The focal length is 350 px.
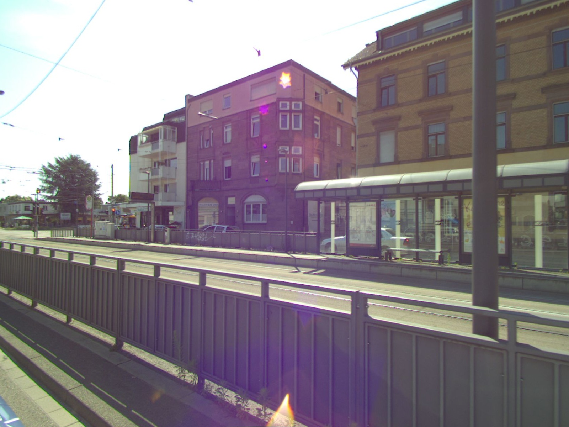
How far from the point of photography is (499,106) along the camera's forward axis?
1733 mm

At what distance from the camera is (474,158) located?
67.9ft

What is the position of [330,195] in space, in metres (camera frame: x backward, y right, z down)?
(-13.07, 1.64, -0.62)

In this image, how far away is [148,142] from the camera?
41218mm

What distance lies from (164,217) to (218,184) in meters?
10.1

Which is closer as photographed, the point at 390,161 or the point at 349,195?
the point at 349,195

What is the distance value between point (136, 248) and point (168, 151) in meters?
19.6

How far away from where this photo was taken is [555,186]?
34.9 feet

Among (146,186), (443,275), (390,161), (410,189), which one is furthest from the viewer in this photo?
(146,186)

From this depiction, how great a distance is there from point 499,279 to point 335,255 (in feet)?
21.6

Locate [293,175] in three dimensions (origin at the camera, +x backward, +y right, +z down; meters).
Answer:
(-28.73, 0.72, -2.94)

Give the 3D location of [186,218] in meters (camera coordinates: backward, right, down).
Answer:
(-37.12, -10.44, 0.53)

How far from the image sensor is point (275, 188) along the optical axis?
2927 cm

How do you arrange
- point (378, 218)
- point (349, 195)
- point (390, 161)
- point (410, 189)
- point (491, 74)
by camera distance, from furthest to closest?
point (390, 161)
point (378, 218)
point (349, 195)
point (410, 189)
point (491, 74)

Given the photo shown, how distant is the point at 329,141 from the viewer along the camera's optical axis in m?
33.4

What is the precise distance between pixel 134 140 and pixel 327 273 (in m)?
39.9

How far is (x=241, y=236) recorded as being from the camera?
60.2 ft

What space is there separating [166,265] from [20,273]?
7325 millimetres

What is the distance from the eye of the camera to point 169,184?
39261 mm

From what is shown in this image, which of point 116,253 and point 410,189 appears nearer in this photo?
point 410,189

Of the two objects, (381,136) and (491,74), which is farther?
(381,136)

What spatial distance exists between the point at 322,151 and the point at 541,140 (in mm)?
16622

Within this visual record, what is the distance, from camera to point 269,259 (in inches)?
558
